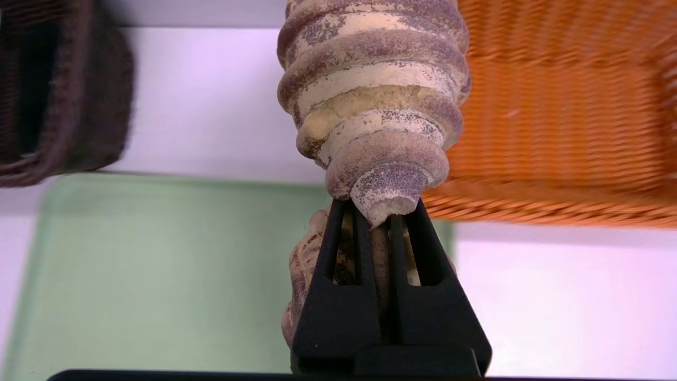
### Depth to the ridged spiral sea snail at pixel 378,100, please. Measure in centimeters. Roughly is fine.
Close to 10 cm.

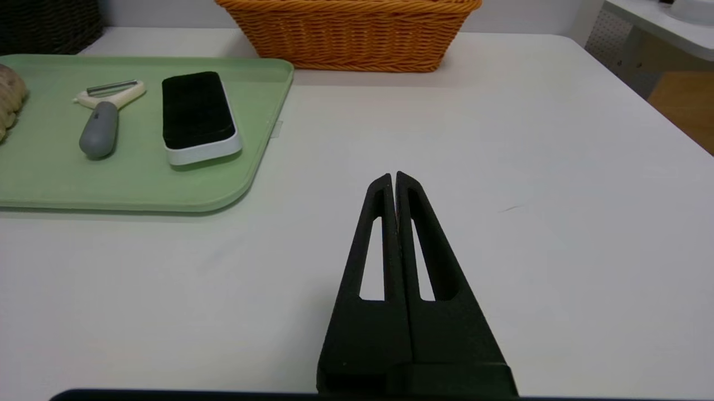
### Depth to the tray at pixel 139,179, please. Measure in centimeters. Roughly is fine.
Close to 29 cm.

